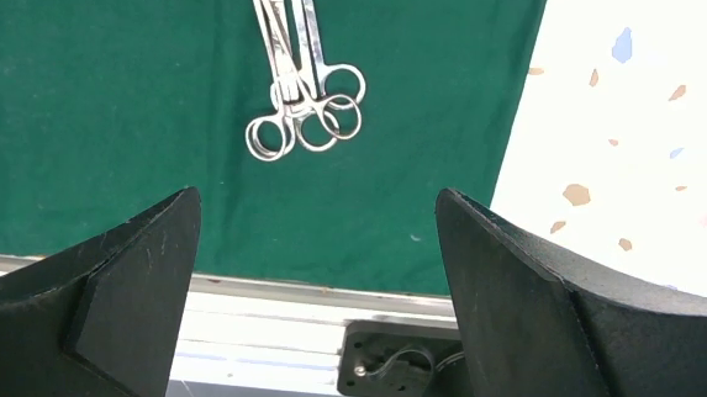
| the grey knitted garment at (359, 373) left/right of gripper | Not in the image. |
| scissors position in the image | (294, 91) |
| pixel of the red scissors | Red scissors not found. |
